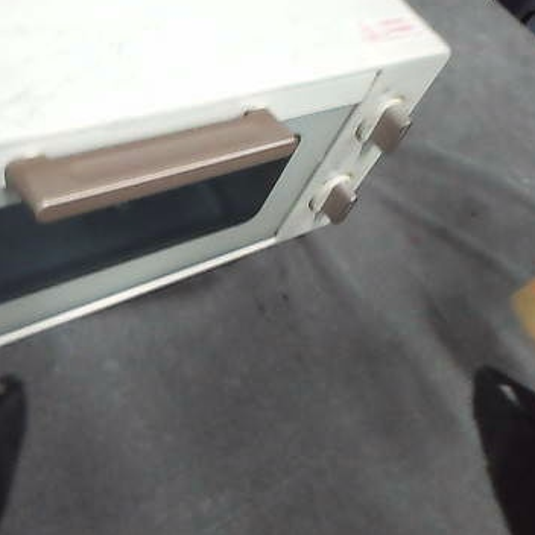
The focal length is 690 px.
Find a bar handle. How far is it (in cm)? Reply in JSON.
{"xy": [152, 161], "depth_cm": 29.3}
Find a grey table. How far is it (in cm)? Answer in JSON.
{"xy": [362, 392], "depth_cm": 49.5}
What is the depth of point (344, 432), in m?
0.47
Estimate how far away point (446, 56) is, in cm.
41.7
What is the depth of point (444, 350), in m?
0.55
